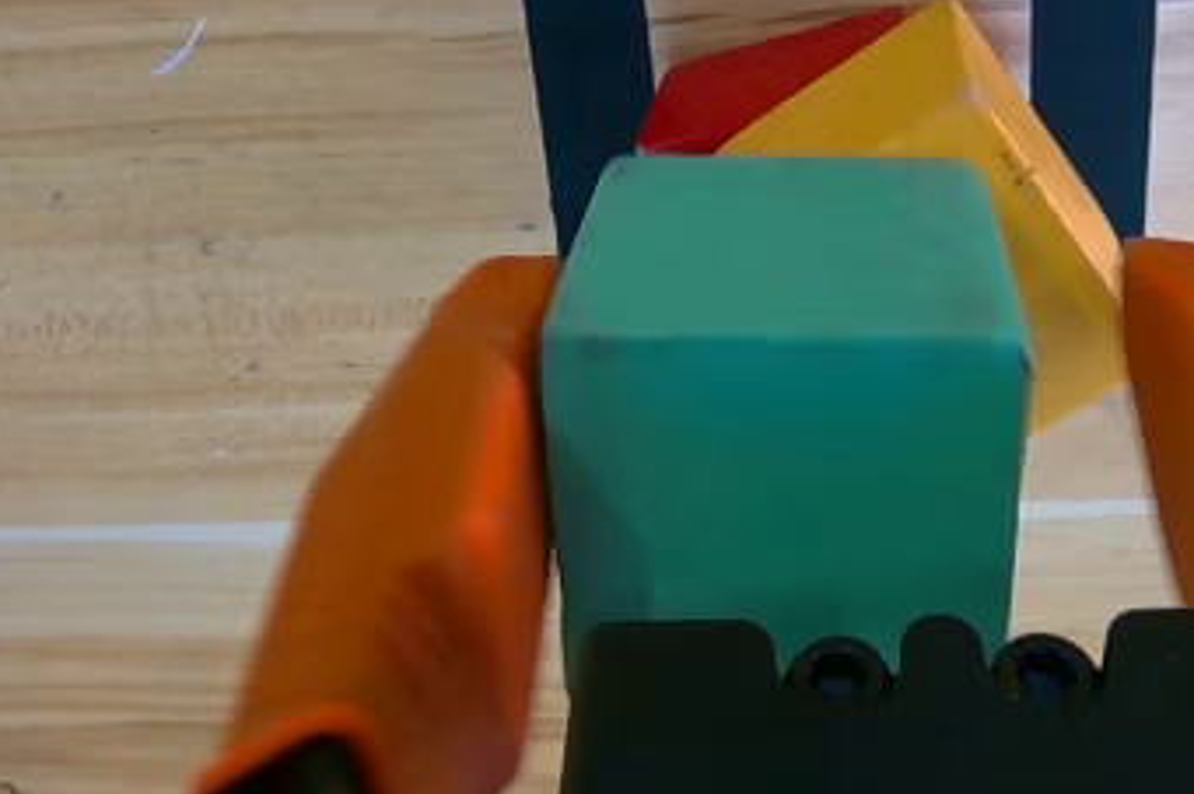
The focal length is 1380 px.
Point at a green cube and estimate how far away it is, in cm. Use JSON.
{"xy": [786, 344], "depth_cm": 10.9}
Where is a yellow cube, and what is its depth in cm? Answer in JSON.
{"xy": [926, 89], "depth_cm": 15.2}
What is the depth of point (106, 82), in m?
0.233
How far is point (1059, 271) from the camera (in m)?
0.150
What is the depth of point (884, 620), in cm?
12.0
